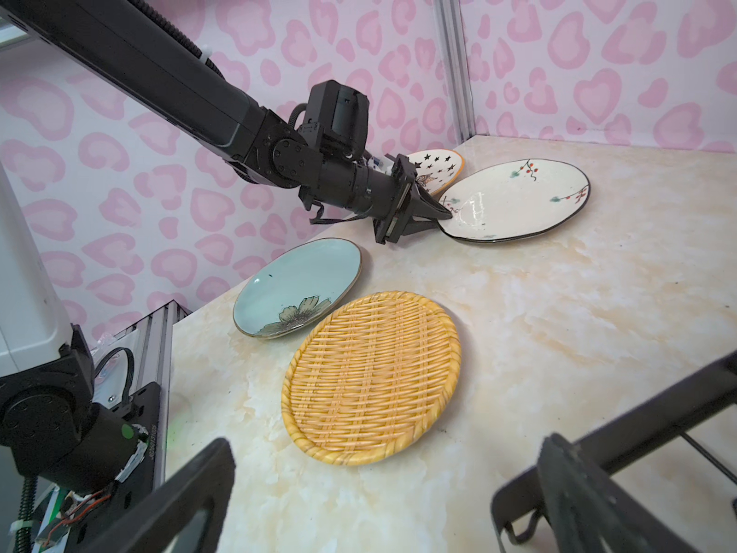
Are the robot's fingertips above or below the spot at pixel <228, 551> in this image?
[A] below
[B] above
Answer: [B]
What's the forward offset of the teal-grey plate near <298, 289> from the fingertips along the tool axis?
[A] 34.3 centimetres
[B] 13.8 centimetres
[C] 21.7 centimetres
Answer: [A]
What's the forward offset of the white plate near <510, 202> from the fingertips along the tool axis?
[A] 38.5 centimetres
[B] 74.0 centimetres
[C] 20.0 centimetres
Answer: [A]
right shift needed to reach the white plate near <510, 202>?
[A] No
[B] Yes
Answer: [B]
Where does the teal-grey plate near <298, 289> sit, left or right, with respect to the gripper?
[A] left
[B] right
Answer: [A]
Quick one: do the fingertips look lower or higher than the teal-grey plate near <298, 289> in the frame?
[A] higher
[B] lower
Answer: [B]
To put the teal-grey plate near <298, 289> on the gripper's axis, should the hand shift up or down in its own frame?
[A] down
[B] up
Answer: [A]
